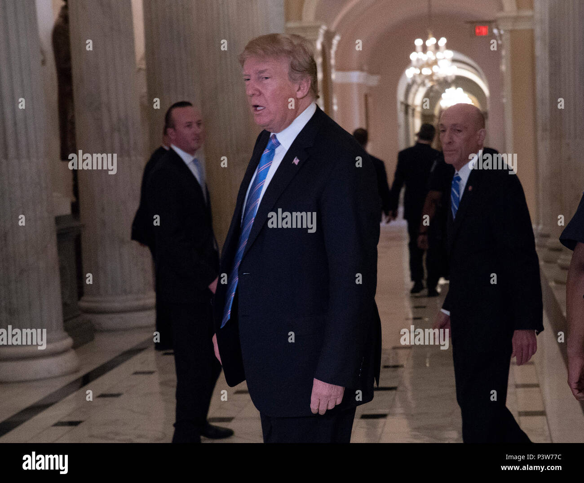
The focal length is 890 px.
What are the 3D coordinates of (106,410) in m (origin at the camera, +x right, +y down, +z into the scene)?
(-1.25, 1.14, 5.96)

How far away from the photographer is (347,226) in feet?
8.91

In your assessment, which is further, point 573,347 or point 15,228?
point 15,228

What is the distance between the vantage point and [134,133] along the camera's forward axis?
897 cm

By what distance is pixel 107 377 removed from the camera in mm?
7000

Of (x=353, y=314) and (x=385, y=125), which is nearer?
(x=353, y=314)

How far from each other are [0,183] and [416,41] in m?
18.2

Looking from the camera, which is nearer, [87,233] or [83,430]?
[83,430]

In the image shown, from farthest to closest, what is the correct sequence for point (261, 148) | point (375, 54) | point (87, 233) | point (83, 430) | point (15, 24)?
point (375, 54) → point (87, 233) → point (15, 24) → point (83, 430) → point (261, 148)

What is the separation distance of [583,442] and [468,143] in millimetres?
1916

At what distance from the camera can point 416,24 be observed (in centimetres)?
3055

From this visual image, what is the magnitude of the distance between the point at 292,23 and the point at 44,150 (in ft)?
40.0

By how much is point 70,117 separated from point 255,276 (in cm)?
844

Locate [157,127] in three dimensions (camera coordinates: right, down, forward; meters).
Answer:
(-1.45, -1.23, 9.59)

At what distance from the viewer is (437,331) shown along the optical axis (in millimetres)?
4609

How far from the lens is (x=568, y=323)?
2.63 metres

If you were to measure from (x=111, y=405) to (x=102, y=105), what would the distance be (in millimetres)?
3663

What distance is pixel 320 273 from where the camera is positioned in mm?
2816

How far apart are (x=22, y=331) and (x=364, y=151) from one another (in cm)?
463

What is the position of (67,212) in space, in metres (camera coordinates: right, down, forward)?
(-2.34, -0.30, 9.23)

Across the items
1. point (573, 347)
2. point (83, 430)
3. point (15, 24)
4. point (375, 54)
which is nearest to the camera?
point (573, 347)

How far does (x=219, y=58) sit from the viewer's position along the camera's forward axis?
10.7 metres

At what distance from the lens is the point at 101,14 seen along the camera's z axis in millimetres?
8617
